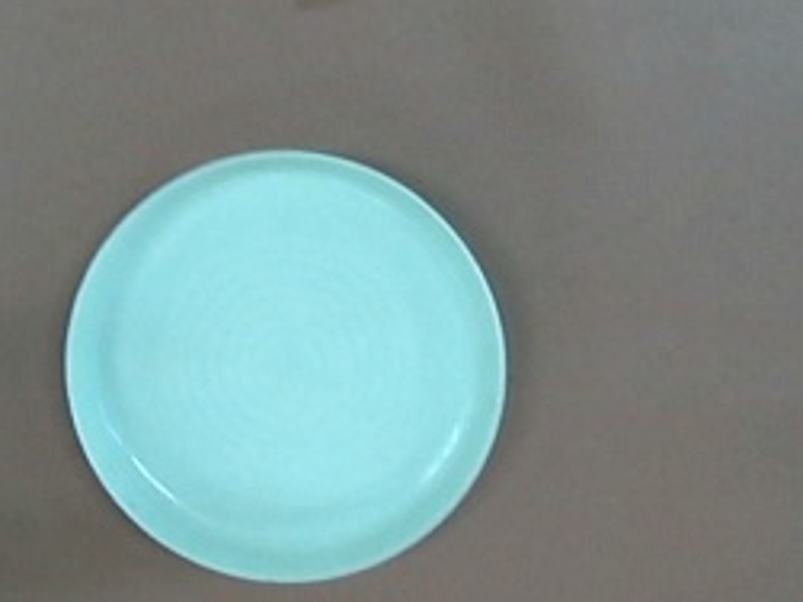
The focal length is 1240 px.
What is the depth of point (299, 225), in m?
0.53
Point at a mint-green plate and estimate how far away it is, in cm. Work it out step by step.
Position in the image: (283, 334)
Endpoints: (65, 366), (503, 366)
Size in the image = 503 − 65 = 438 px
Actual size ≈ 18.8 cm
Distance from the camera = focal length × actual size / size in the image = 1240 × 18.8 / 438 = 53.2 cm
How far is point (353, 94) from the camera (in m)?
0.52
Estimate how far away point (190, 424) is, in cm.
54.1
